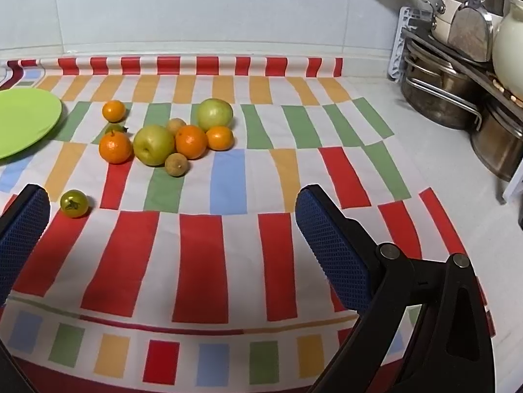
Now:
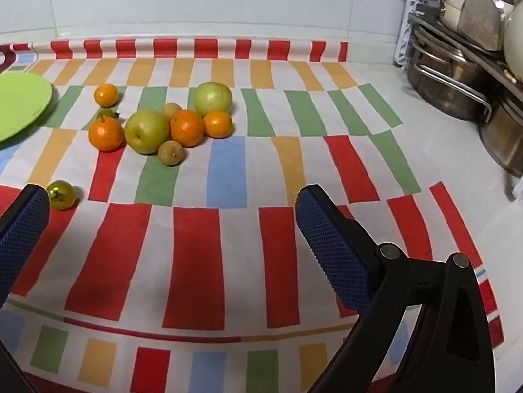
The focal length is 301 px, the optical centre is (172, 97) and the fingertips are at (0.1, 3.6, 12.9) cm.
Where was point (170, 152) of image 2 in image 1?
[176, 164]
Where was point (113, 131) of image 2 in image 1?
[122, 144]
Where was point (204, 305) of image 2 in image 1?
[209, 302]
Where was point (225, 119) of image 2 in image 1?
[227, 134]
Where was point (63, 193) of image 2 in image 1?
[77, 202]
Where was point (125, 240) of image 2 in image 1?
[136, 245]
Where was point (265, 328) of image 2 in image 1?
[266, 321]
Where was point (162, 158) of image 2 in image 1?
[168, 170]
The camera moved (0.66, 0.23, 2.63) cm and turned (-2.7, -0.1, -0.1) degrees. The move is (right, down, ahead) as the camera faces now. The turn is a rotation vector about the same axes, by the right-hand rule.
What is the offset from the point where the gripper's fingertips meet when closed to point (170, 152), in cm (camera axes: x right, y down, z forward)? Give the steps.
Match in image 1: (176, 164)
Lens distortion: small
With the camera's turn undone = (176, 164) rotated by (2.7, 0.1, 0.1) degrees = (176, 149)
Parallax in x = 176 − 170 = 6 px, too small to triangulate
Depth ≈ 31.0 cm
Right of the camera ≈ -0.1 cm
Down from the camera ≈ 5.8 cm
Offset = (right, down, depth) − fingertips = (-0.1, 5.8, 31.0) − (0.1, 3.6, 12.9) = (-0.2, 2.2, 18.1) cm
Between the fingers? no
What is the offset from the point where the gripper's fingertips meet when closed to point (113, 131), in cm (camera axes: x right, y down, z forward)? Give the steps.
Match in image 1: (122, 144)
Lens distortion: small
With the camera's turn undone = (122, 144) rotated by (2.7, 0.1, 0.1) degrees = (123, 129)
Parallax in x = 123 − 113 = 10 px
Pixels from centre = 123 − 172 = -49 px
Depth = (focal length × move right − pixels from centre × move ahead) / parallax = (301 × 0.66 − (-49) × 2.63) / 10 = (198.66 − (-128.87)) / 10 = 327.53 / 10 = 32.8 cm
Right of the camera = (x − centre x) × depth / focal length = (113 − 172) × 32.8 / 301 = -6.4 cm
Down from the camera = (y − centre y) × depth / focal length = (131 − 97) × 32.8 / 301 = 3.7 cm
Offset = (right, down, depth) − fingertips = (-6.4, 3.7, 32.8) − (0.1, 3.6, 12.9) = (-6.5, 0.1, 19.9) cm
Between the fingers? no
